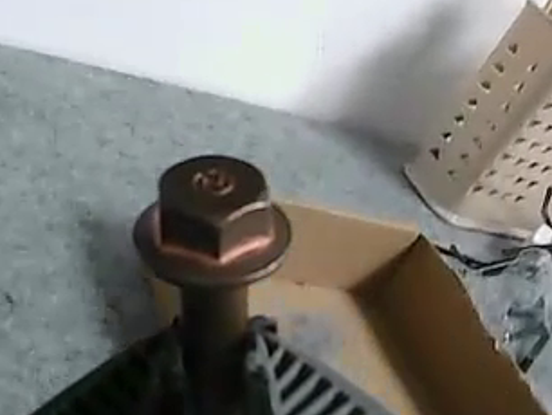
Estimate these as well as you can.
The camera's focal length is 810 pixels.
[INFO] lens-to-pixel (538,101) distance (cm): 54.0
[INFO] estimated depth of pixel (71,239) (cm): 36.3
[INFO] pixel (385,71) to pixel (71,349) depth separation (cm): 32.2
